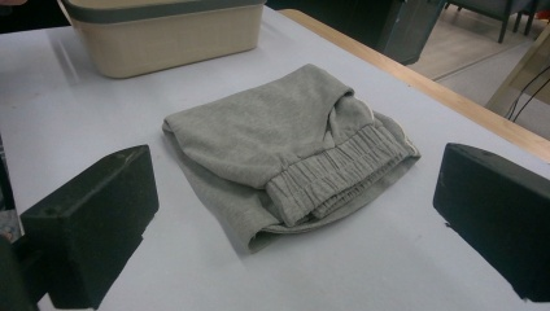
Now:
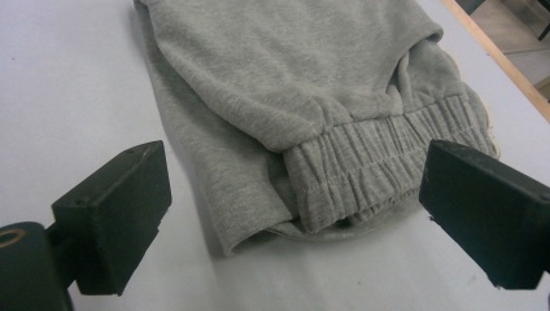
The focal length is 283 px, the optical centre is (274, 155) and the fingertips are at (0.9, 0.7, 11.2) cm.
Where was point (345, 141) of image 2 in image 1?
[298, 172]
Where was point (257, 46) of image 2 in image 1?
[238, 134]
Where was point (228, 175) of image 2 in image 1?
[237, 207]
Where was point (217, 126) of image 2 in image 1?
[226, 186]
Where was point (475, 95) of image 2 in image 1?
[389, 119]
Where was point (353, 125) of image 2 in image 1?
[301, 161]
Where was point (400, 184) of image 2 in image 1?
[337, 186]
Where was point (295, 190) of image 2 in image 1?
[276, 206]
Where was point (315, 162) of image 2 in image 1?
[281, 187]
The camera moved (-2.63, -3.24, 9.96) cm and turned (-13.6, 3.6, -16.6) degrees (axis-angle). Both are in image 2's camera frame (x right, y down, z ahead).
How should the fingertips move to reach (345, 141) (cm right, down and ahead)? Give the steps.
In image 1: (298, 172)
Lens distortion: small
Corrected for the turn = (298, 172) rotated by (13.6, -3.6, 16.6) degrees = (284, 109)
Parallax in x = 284 - 345 = -61 px
Pixels from centre = 284 - 274 = 10 px
Depth = (focal length * move right - pixels from centre * move ahead) / parallax = (283 * (-2.63) - 10 * 9.96) / (-61) = (-744.29 - 99.6) / (-61) = -843.89 / (-61) = 13.8 cm
Right of the camera = (x - centre x) * depth / focal length = (345 - 274) * 13.8 / 283 = 3.5 cm
Down from the camera = (y - centre y) * depth / focal length = (141 - 155) * 13.8 / 283 = -0.7 cm
Offset = (right, down, depth) - fingertips = (3.5, -0.7, 13.8) - (0.9, 0.7, 11.2) = (2.6, -1.4, 2.6) cm
Would closing now pinch that exact spot? no
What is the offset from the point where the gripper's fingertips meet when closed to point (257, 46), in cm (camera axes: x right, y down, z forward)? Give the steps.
In image 1: (238, 134)
Lens distortion: small
Corrected for the turn = (238, 134) rotated by (13.6, -3.6, 16.6) degrees = (236, 51)
Parallax in x = 236 - 257 = -21 px
Pixels from centre = 236 - 274 = -38 px
Depth = (focal length * move right - pixels from centre * move ahead) / parallax = (283 * (-2.63) - (-38) * 9.96) / (-21) = (-744.29 - (-378.48)) / (-21) = -365.81 / (-21) = 17.4 cm
Right of the camera = (x - centre x) * depth / focal length = (257 - 274) * 17.4 / 283 = -1.0 cm
Down from the camera = (y - centre y) * depth / focal length = (46 - 155) * 17.4 / 283 = -6.7 cm
Offset = (right, down, depth) - fingertips = (-1.0, -6.7, 17.4) - (0.9, 0.7, 11.2) = (-1.9, -7.4, 6.2) cm
Would closing now pinch that exact spot? no
